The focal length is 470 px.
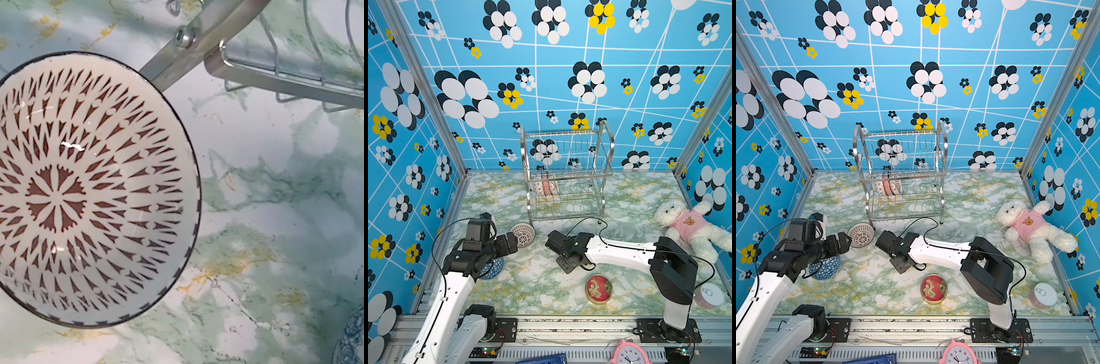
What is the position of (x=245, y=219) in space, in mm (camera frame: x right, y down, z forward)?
(36, 23, 333)

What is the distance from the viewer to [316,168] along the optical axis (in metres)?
0.38

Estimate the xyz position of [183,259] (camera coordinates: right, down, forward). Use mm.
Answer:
(-1, 34, 227)

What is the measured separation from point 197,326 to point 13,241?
12.9cm

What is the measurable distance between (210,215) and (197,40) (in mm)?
125

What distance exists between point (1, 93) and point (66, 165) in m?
0.06

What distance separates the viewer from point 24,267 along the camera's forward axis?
8.44 inches

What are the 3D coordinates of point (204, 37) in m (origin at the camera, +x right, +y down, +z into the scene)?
(0.007, -0.057, 0.217)

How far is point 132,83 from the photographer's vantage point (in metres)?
0.23

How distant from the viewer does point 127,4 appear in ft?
1.01

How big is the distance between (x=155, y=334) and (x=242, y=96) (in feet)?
0.53

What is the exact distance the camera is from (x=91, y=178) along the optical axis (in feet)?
0.83

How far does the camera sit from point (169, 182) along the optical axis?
0.808ft

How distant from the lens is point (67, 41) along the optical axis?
0.28 metres

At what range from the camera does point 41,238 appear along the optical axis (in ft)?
0.77

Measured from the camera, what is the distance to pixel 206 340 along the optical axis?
29.6cm

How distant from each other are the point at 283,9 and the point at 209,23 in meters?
0.19

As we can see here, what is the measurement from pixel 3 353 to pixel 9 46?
15.9 centimetres
